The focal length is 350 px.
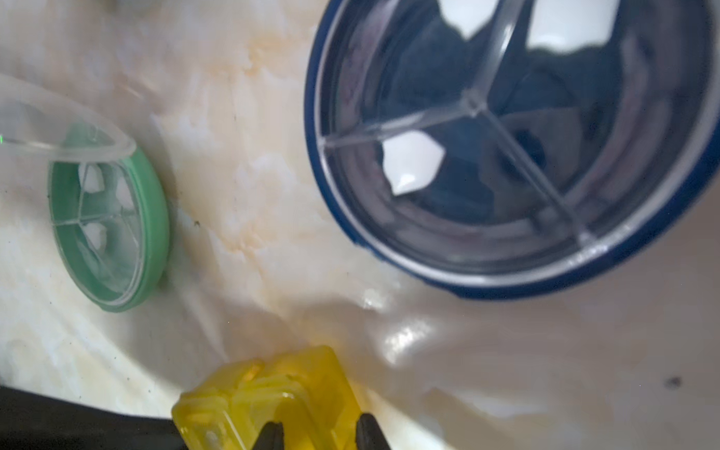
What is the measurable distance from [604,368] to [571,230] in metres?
0.035

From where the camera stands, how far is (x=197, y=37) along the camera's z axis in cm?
11.7

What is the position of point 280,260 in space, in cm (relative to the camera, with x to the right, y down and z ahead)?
(-2.8, 1.1, 11.5)

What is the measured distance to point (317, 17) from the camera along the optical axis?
0.099 metres

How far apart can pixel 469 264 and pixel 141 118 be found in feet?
0.441

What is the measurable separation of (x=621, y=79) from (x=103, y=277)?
18.5 centimetres

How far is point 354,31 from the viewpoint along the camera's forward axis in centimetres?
8.1

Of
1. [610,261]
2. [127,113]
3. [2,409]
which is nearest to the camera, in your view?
[610,261]

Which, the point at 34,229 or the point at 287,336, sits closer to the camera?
the point at 287,336

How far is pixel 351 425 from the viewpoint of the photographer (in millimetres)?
101

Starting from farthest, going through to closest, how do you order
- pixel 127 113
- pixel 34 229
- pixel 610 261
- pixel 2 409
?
pixel 34 229 > pixel 127 113 > pixel 2 409 > pixel 610 261

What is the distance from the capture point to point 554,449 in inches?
3.50

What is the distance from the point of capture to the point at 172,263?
138 millimetres

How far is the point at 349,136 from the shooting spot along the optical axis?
0.086m

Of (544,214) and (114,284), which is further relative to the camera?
(114,284)

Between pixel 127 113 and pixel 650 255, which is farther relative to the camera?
pixel 127 113

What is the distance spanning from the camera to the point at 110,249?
0.475ft

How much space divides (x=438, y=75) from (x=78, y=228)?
0.535 ft

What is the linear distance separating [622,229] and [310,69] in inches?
2.74

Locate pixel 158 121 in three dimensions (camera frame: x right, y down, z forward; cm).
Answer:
(-7.9, -3.8, 13.0)

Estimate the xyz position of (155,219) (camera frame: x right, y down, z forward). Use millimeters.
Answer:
(-75, -2, 120)

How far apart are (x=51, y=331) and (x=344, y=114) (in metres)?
0.240

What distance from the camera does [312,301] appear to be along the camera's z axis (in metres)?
0.112
